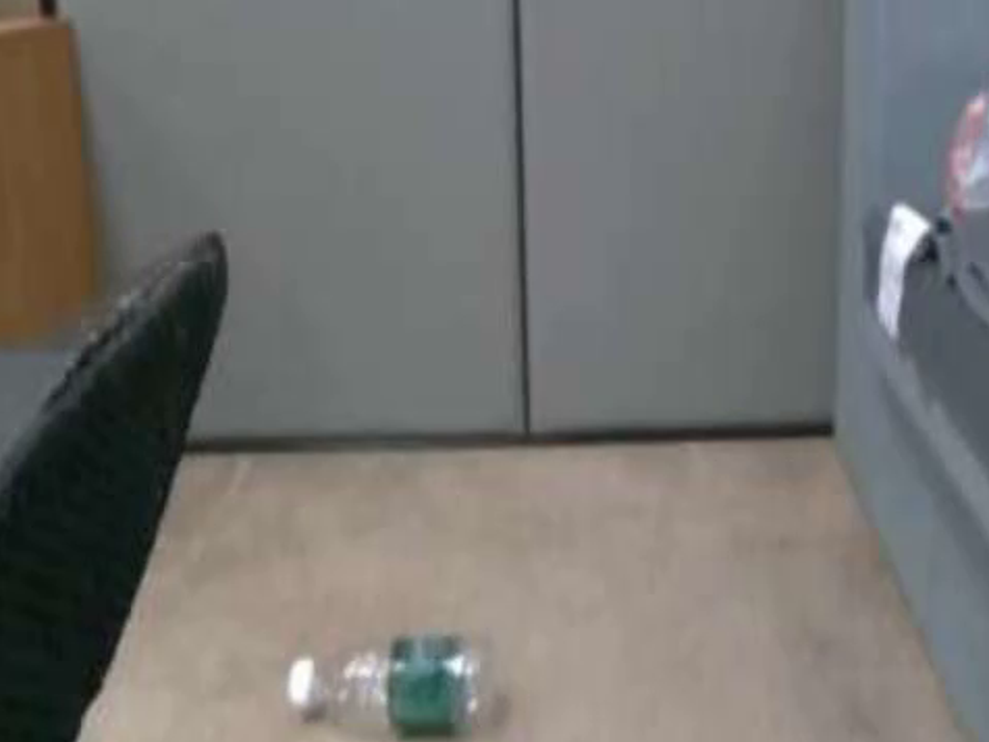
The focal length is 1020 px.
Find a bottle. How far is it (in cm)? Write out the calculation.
Location: (416, 689)
Endpoints: (289, 685), (489, 685)
Apparent size = 489 − 289 = 200 px
Physical size ≈ 17.8 cm
Depth = focal length × physical size / apparent size = 1020 × 17.8 / 200 = 90.8 cm
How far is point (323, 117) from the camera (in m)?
1.227
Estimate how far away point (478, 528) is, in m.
1.167
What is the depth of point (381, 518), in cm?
119.8
